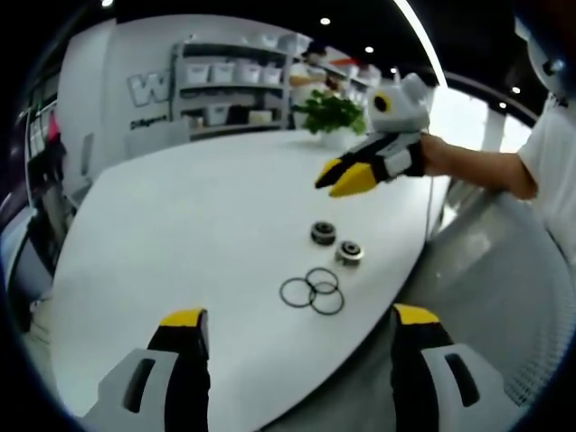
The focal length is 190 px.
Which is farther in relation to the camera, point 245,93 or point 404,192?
point 245,93

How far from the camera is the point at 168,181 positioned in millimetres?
498

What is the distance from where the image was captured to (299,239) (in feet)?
1.01

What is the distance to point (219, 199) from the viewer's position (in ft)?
1.35

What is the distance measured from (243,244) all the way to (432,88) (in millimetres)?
5602

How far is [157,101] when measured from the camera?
66.81 inches

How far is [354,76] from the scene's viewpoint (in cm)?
283.0

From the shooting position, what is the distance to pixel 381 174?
0.18 meters

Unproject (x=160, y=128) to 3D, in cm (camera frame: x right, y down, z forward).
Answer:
(-80.4, -55.2, 92.6)

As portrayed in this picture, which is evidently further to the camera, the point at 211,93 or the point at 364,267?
the point at 211,93

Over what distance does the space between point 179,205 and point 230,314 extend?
0.957 feet

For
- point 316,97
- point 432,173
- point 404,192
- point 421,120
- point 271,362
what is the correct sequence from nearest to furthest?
point 271,362
point 421,120
point 432,173
point 404,192
point 316,97

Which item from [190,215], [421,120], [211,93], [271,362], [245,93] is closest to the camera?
[271,362]

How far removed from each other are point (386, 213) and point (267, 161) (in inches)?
17.35

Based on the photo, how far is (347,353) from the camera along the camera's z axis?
15.4 cm

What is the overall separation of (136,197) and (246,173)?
332 millimetres

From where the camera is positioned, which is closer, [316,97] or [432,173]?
[432,173]

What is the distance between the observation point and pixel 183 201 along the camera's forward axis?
39.7 centimetres

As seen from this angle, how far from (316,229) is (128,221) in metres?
0.40

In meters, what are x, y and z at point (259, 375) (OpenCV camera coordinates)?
(-0.029, 0.148, 0.133)

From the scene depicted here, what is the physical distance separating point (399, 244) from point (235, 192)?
367mm

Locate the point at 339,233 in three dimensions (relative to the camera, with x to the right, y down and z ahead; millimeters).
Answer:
(90, 31, 329)

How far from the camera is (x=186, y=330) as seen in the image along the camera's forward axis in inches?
2.91
